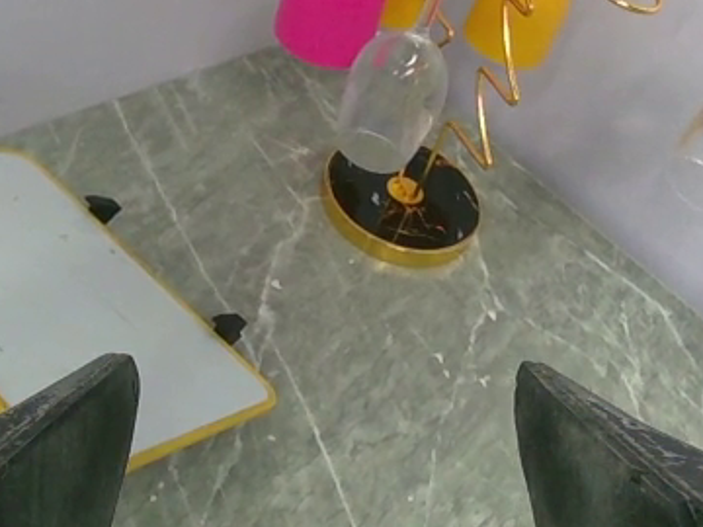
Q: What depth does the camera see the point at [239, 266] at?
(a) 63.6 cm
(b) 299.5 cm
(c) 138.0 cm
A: a
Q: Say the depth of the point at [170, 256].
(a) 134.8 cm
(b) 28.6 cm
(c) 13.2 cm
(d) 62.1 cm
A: d
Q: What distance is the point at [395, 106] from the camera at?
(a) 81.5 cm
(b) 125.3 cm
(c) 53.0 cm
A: c
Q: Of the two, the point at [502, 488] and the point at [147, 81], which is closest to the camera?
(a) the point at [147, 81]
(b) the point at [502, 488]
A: b
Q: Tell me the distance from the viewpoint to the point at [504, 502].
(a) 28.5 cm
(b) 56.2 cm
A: b
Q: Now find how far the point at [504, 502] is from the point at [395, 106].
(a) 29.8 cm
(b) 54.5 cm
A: a
